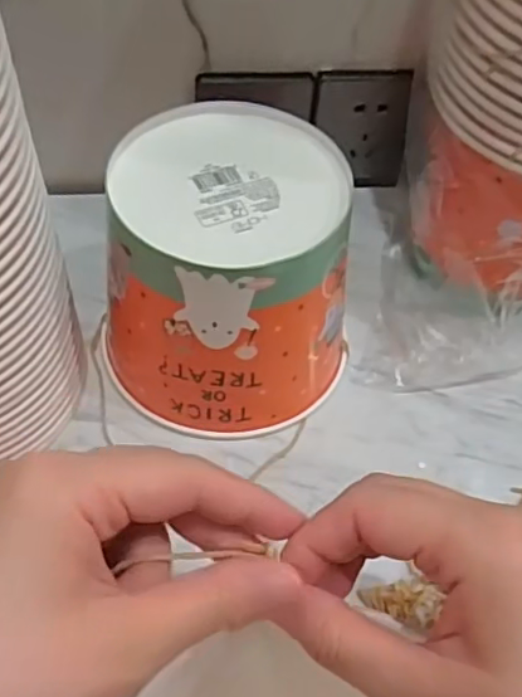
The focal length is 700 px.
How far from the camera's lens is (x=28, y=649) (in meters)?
0.172

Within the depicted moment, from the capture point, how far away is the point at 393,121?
1.809 ft

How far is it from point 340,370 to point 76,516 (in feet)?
1.011

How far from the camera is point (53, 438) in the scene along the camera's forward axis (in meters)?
0.434

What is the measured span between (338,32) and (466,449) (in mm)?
294

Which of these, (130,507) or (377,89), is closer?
(130,507)

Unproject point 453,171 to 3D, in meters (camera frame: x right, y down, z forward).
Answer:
(0.118, -0.107, 0.445)

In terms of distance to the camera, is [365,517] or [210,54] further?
[210,54]

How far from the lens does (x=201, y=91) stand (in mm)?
520

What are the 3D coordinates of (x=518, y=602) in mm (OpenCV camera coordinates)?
(71, 69, 184)

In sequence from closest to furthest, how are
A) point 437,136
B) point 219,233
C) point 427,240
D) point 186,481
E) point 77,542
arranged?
point 77,542, point 186,481, point 219,233, point 437,136, point 427,240

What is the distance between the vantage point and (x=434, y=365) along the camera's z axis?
1.541 feet

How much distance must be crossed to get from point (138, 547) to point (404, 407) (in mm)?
276

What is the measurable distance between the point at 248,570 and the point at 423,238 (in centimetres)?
35.5

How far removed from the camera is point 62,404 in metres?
0.433

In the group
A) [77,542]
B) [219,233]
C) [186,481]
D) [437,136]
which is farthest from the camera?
[437,136]

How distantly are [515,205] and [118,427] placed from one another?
27.8 centimetres

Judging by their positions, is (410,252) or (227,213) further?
(410,252)

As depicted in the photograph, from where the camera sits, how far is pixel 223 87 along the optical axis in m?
0.522

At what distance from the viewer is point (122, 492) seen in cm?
19.5

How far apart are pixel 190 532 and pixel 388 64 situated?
1.333 ft

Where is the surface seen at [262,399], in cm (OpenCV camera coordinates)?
(0.1, 3.2, 42.5)

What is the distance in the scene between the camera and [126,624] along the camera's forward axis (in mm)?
187
